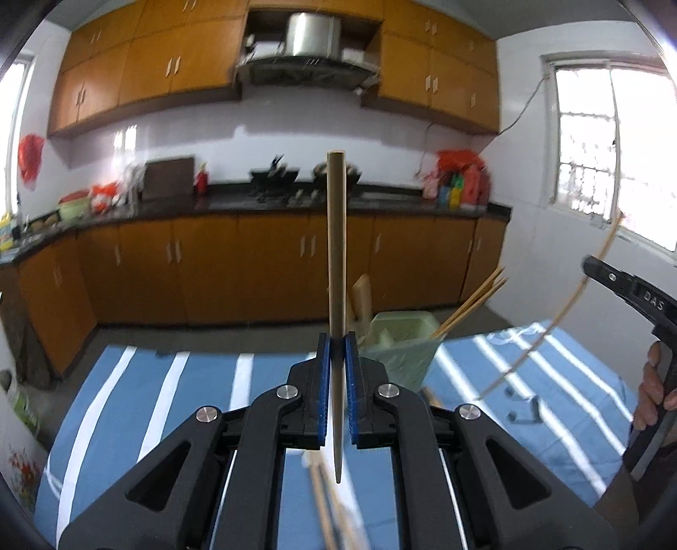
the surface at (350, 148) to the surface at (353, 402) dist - 1.97 m
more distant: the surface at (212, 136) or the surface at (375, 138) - the surface at (375, 138)
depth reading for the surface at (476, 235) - 1.67 m
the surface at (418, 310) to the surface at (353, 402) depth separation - 1.75 m
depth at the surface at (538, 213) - 1.42 m
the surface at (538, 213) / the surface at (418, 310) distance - 1.16 m
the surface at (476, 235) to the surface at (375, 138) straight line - 1.04 m
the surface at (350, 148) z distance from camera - 1.78 m
